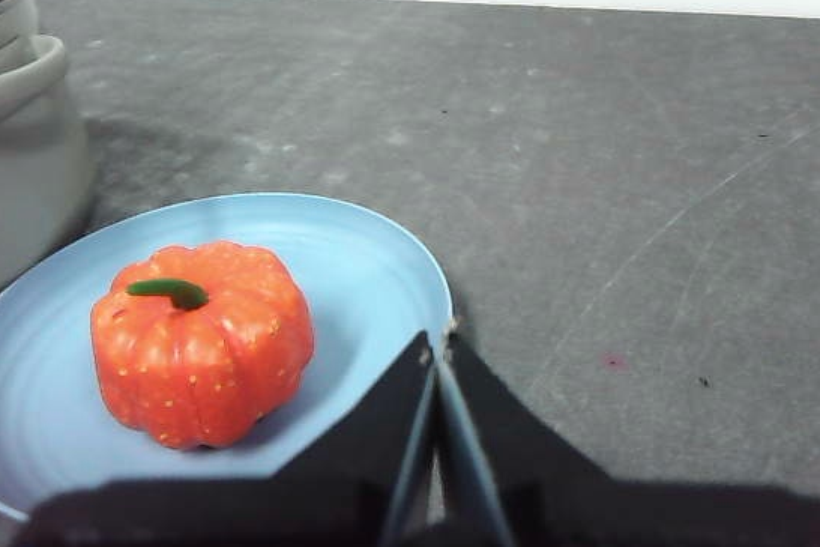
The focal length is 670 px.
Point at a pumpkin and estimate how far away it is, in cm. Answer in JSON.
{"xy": [205, 344], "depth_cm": 23.2}
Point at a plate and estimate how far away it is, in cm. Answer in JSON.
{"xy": [350, 250], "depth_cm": 35.0}
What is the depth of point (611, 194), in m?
0.407
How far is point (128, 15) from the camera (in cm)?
73.0
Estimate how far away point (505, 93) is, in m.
0.540
